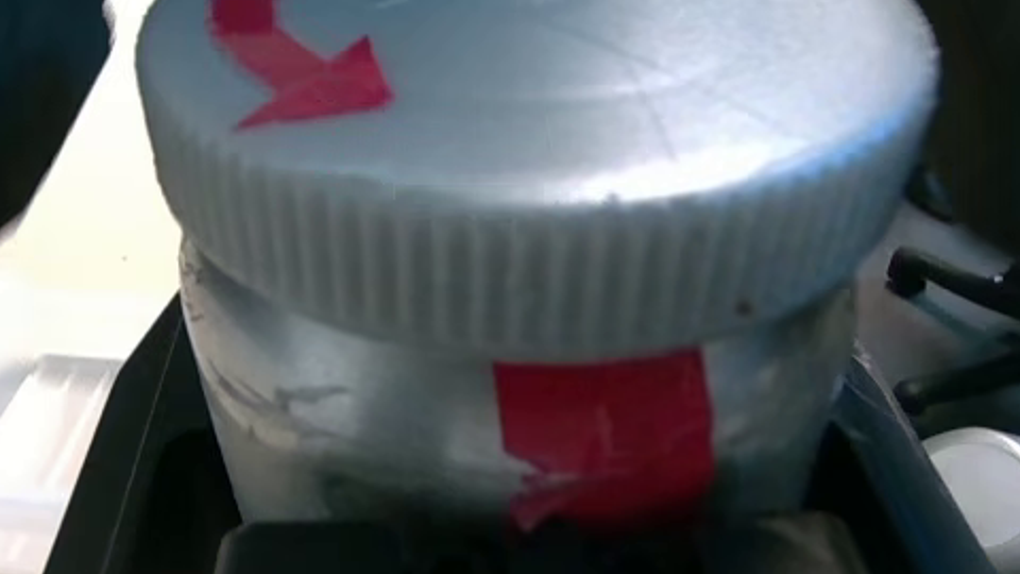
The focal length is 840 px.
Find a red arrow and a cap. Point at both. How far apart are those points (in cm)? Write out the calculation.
Red arrow: pixel (311, 86), depth: about 6.0 cm
Cap: pixel (547, 122), depth: about 5.5 cm
Gap across the image: about 1.6 cm
Depth gap = 6.0 - 5.5 = 0.5 cm
Total distance = sqrt(gap across the image^2 + depth gap^2) = sqrt(1.6^2 + 0.5^2) = 1.7 cm
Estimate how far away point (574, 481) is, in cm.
6.2
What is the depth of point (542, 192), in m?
0.051
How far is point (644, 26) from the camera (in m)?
0.063
